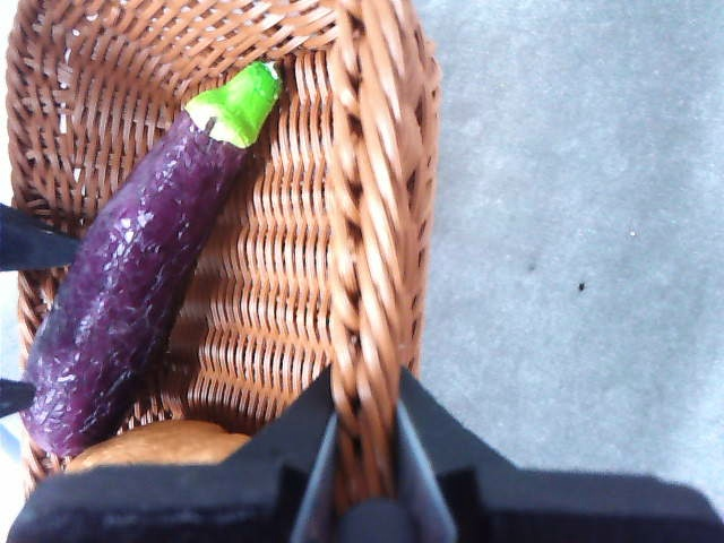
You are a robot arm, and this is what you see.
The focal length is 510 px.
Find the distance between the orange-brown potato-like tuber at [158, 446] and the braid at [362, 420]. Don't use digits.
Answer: Four inches
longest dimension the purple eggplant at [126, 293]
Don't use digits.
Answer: Six inches
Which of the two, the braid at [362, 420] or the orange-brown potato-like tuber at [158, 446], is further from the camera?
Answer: The orange-brown potato-like tuber
